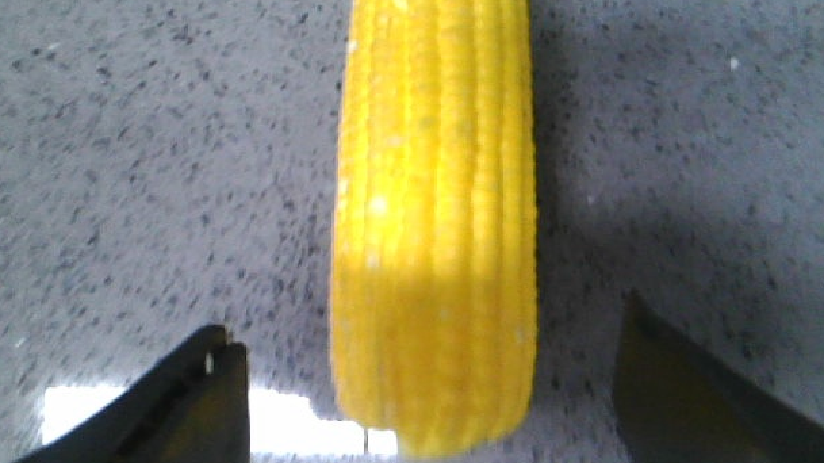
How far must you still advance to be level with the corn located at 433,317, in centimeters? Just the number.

3.0

